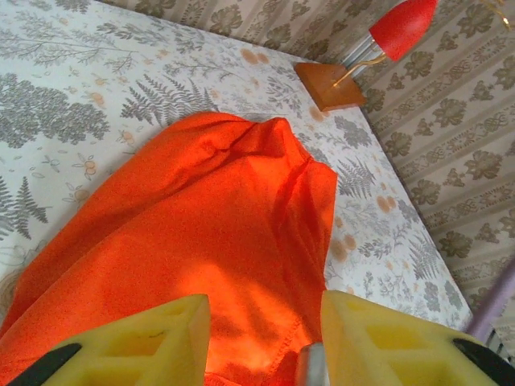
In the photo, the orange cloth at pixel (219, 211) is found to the left of the gripper.
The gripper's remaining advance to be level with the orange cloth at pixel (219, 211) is 22.8 cm.
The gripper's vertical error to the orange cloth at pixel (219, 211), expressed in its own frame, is 9.4 cm down.
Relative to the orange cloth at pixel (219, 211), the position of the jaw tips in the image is lower.
